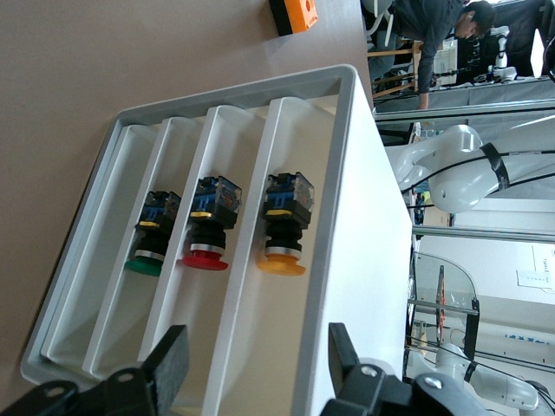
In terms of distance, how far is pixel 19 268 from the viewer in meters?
0.31

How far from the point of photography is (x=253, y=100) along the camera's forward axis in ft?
0.98

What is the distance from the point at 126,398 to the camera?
3.88 inches

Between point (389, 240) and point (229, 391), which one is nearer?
point (229, 391)

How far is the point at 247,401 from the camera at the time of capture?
23.7 centimetres

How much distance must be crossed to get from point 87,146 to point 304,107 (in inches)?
9.65

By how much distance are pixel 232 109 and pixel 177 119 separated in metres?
0.07

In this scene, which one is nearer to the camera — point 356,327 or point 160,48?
point 356,327

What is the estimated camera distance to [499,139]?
2.339 ft

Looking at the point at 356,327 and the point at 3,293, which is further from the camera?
the point at 3,293

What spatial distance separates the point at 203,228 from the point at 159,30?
31.3cm

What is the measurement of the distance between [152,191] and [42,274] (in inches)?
5.43

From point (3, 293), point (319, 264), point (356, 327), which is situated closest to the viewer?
point (319, 264)

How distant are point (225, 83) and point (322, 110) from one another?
33.4 centimetres

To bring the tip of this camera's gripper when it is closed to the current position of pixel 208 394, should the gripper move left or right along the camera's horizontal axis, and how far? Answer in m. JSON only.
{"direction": "left", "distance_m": 0.035}

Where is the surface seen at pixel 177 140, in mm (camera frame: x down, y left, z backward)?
(-74, 108, -352)

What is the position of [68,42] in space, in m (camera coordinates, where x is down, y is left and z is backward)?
(-0.175, 0.217, -0.343)

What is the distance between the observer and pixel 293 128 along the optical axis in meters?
0.30

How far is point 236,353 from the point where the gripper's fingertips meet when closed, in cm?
8.1

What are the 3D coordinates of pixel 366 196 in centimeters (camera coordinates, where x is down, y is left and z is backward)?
(-1.3, -7.1, -27.7)

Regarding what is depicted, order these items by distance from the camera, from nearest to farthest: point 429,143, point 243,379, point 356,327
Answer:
point 243,379 → point 356,327 → point 429,143

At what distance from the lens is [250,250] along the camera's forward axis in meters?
0.25

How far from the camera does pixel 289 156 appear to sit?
0.29 metres

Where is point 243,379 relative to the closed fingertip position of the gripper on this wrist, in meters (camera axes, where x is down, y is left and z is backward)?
(0.057, 0.016, -0.074)

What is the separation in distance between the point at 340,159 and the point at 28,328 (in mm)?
334

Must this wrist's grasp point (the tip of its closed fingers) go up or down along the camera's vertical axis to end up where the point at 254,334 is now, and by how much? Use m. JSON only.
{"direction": "down", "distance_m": 0.030}

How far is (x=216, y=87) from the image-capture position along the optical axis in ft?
1.79
